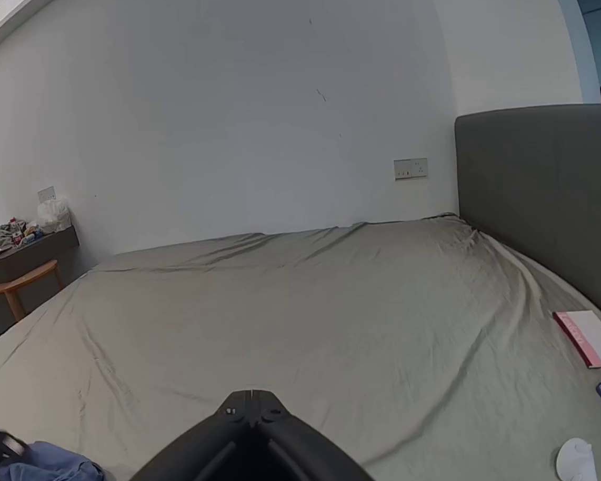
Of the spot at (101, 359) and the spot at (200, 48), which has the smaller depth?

the spot at (101, 359)

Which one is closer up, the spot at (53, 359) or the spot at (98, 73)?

the spot at (53, 359)

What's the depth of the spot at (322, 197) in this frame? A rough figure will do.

about 1.5 metres

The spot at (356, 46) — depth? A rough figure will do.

about 1.3 metres

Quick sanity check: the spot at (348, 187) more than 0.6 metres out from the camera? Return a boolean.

true

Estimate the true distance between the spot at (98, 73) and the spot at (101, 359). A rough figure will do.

about 1.6 metres

